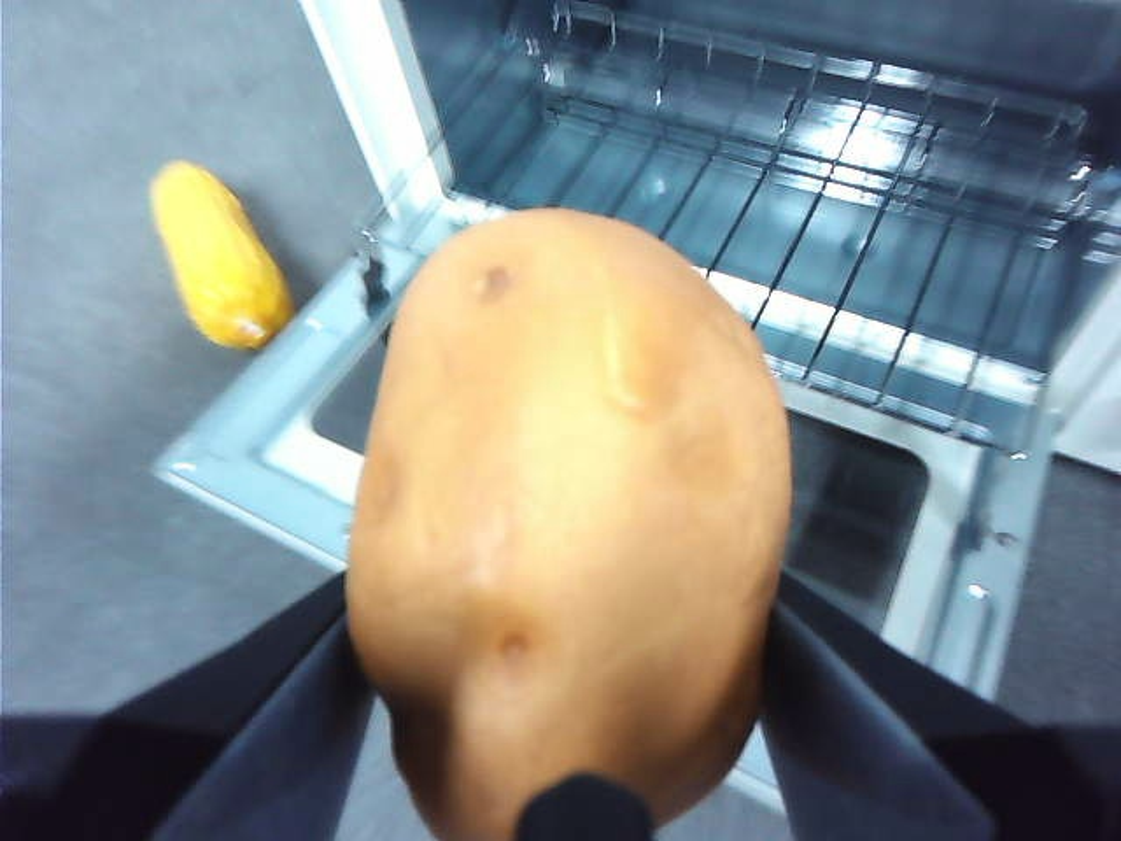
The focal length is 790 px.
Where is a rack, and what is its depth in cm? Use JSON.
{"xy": [824, 230], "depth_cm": 34.4}
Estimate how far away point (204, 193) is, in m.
0.399
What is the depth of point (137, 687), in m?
0.301
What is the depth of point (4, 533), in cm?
34.3
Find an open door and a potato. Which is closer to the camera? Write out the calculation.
Open door: pixel (282, 447), depth ≈ 30.2 cm
Potato: pixel (570, 508), depth ≈ 7.9 cm
Compare the depths: 7.9 < 30.2
Answer: potato
